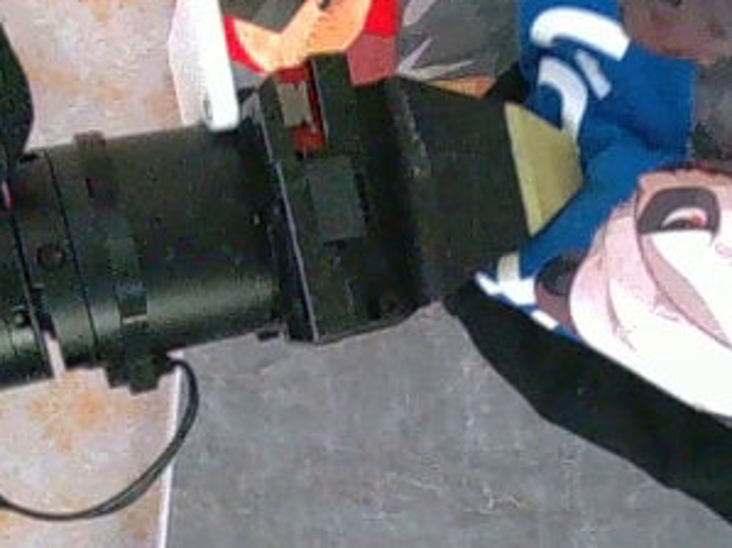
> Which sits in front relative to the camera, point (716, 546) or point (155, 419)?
point (716, 546)
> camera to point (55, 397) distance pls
66.3 centimeters
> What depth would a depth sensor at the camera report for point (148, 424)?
70.4 centimeters
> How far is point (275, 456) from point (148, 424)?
20.4 centimeters
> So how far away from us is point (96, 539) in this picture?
69.0 centimeters
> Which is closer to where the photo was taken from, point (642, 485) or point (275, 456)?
point (642, 485)
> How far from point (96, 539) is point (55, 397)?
11.0 centimeters
